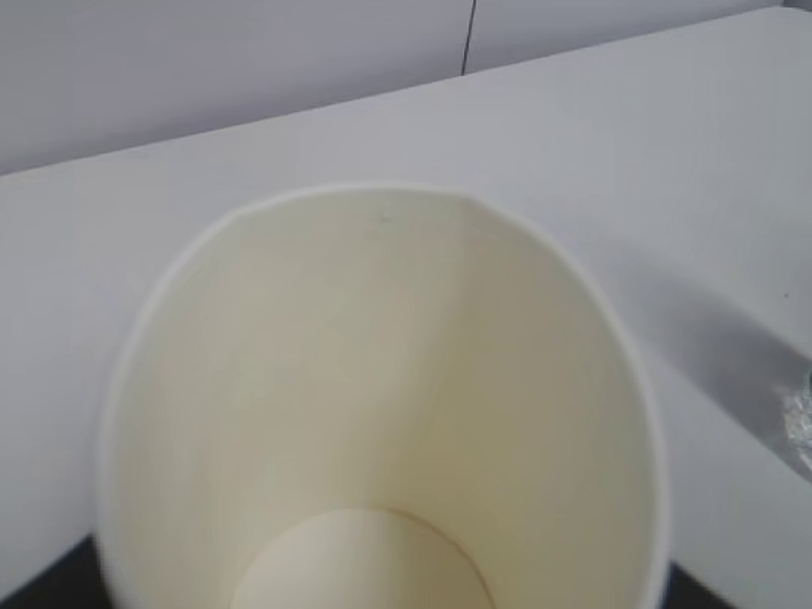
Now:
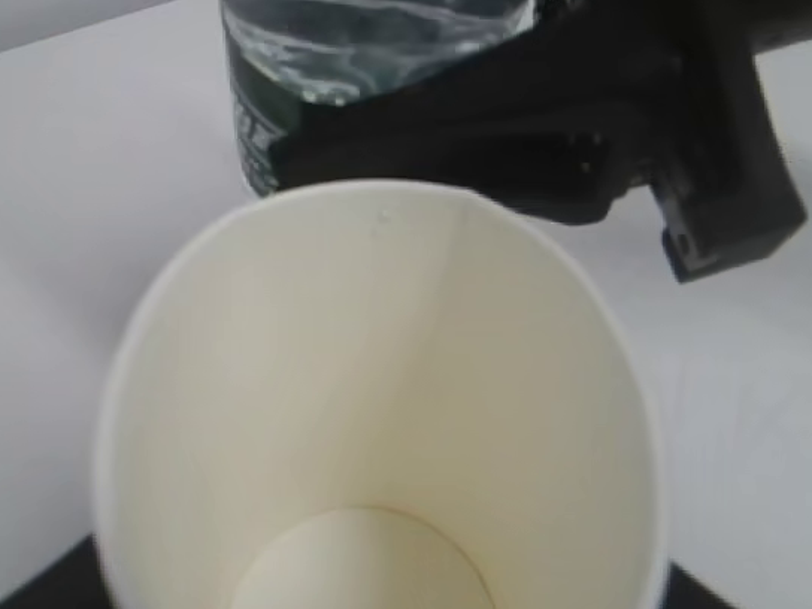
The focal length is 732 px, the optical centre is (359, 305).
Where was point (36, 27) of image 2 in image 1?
[290, 94]
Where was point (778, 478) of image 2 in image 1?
out of view
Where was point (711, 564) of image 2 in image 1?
out of view
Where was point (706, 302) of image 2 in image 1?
out of view
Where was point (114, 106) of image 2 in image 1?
[349, 173]
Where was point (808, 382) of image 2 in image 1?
out of view
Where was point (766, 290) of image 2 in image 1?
out of view
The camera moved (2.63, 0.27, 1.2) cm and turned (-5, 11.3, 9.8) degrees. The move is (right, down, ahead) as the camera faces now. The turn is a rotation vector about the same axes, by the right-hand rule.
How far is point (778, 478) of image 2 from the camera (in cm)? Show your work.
Same point in image 1: out of view, so can't triangulate
Depth by eye ≈ 25.5 cm
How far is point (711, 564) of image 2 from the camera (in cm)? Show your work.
Same point in image 1: out of view, so can't triangulate
Depth by eye ≈ 23.1 cm
